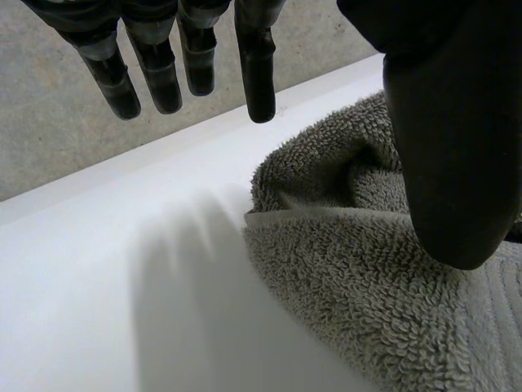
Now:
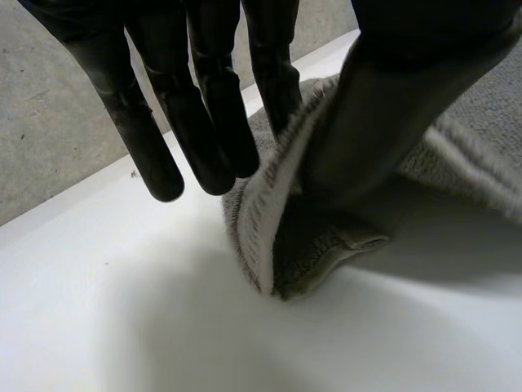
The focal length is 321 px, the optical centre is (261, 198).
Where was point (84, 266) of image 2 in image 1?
[151, 223]
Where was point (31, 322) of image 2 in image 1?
[98, 264]
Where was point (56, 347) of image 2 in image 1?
[112, 295]
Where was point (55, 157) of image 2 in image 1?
[150, 108]
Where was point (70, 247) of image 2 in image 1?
[144, 200]
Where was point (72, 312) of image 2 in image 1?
[132, 266]
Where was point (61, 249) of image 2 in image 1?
[137, 200]
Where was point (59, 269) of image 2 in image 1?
[130, 220]
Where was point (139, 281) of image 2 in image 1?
[193, 254]
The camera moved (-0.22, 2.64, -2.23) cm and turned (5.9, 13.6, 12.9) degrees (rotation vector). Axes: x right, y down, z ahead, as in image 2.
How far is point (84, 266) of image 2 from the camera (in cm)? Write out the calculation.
Match in image 1: (151, 223)
Lens distortion: small
With the camera's turn undone = (151, 223) rotated by (-5.9, -13.6, -12.9) degrees = (68, 298)
Shift in y = 298 - 266 = 32 px
Pixels from centre = 298 - 198 = 100 px
Depth = (focal length * move down - pixels from centre * move ahead) / shift = (321 * 2.64 - 100 * (-2.23)) / 32 = (847.44 - (-223)) / 32 = 1070.44 / 32 = 33.5 cm
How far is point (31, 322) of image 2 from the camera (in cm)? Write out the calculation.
Match in image 1: (98, 264)
Lens distortion: small
With the camera's turn undone = (98, 264) rotated by (-5.9, -13.6, -12.9) degrees = (7, 366)
Shift in y = 366 - 322 = 44 px
Pixels from centre = 366 - 198 = 168 px
Depth = (focal length * move down - pixels from centre * move ahead) / shift = (321 * 2.64 - 168 * (-2.23)) / 44 = (847.44 - (-374.64)) / 44 = 1222.08 / 44 = 27.8 cm
